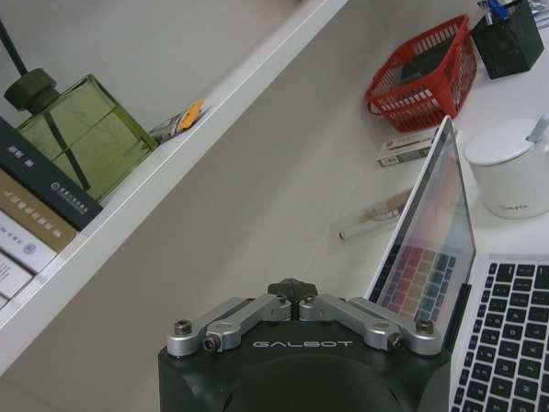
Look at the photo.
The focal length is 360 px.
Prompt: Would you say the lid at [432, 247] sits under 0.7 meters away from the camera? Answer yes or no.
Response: Yes.

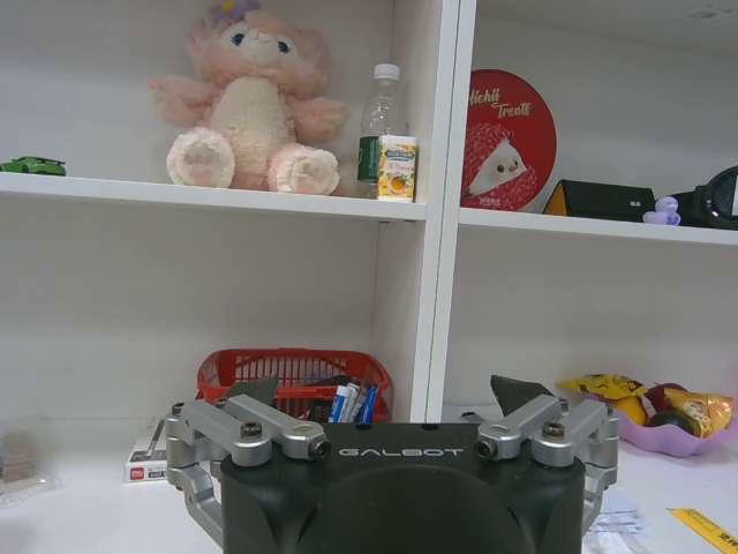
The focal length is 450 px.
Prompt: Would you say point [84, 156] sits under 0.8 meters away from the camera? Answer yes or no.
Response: Yes.

